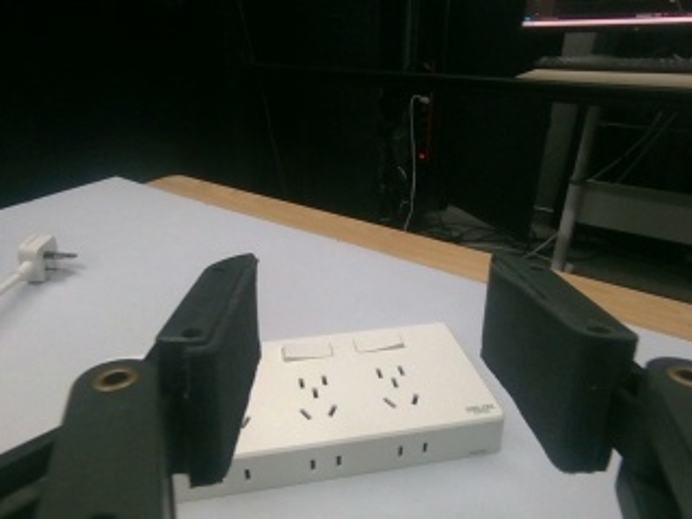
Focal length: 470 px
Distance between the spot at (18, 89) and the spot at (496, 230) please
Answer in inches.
Around 72.0 inches, point to point.
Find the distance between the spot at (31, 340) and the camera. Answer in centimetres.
Its depth is about 32.9 centimetres.
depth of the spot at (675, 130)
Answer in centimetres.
The camera is 159.0 centimetres from the spot at (675, 130).
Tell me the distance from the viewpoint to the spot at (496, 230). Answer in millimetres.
That's 2129 millimetres.
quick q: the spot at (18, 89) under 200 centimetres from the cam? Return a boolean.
True
